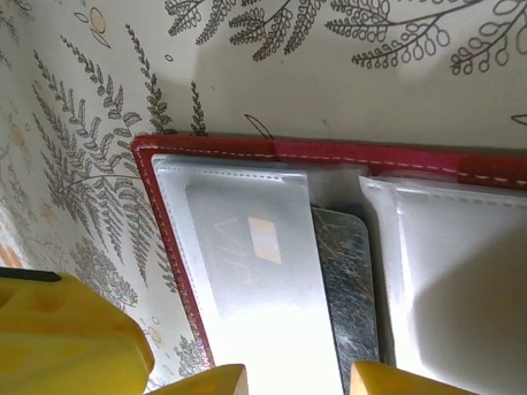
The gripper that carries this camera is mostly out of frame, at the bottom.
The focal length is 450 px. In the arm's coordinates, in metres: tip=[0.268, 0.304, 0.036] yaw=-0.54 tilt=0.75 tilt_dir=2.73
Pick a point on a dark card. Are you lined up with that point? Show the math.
Dark card: pixel (344, 282)
Where the gripper would land if lowered vertically: (341, 345)
Gap right in the image ≈ -0.001 m
Gap up in the image ≈ 0.018 m
Image right, in the arm's axes = (cos(yaw), sin(yaw)) = (cos(-0.54), sin(-0.54)) = (0.858, -0.514)
Image up, in the arm's axes = (-sin(yaw), cos(yaw)) = (0.514, 0.858)
Move = gap right * image right + gap up * image up = -0.001 * (0.858, -0.514) + 0.018 * (0.514, 0.858) = (0.008, 0.016) m
Target = tip + move = (0.268, 0.304) + (0.008, 0.016) = (0.276, 0.320) m
Distance to move = sqrt(0.008^2 + 0.016^2) = 0.018 m
Lined up (within 0.02 m)? 0.018 < 0.02, so yes
